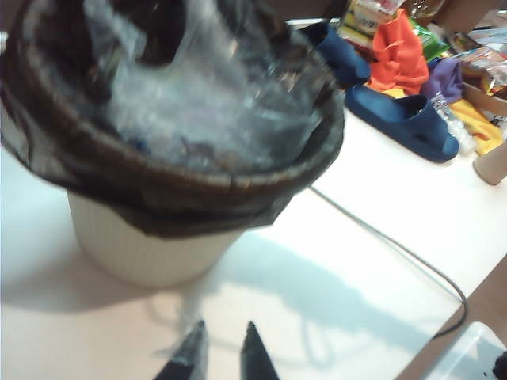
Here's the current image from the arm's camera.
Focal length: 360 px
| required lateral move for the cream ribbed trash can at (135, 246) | left |
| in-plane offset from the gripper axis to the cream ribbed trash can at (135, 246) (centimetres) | left: 10.5, down: 12.2 |
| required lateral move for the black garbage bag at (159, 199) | left |
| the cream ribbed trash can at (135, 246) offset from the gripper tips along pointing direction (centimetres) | 19.4 |
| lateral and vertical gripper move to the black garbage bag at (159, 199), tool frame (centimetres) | left: 5.4, down: 3.2 |
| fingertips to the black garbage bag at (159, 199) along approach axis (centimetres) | 12.6 |
